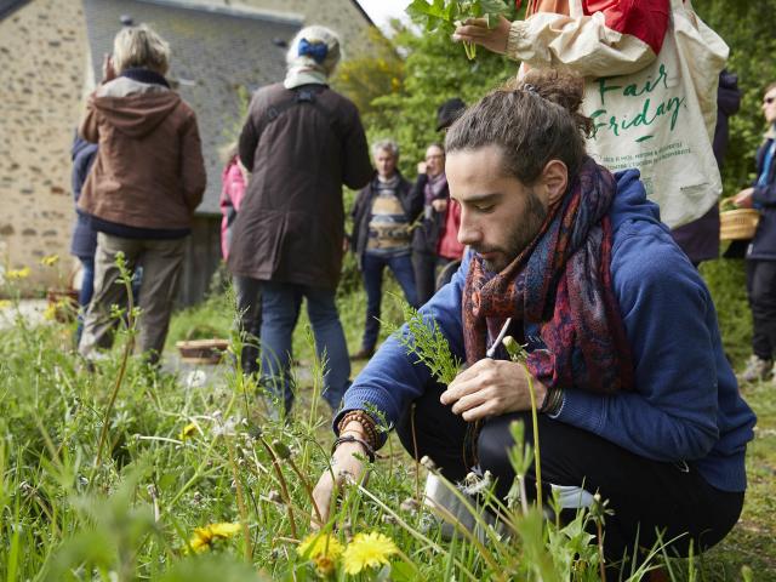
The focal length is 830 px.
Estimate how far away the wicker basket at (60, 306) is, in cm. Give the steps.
Edge pixels: (62, 290), (62, 323)
Real size ≈ 20.5 cm
Size in the image = 323 − 290 = 33 px
Distance from the camera = focal length × real size / size in the image = 830 × 20.5 / 33 = 515.6 cm
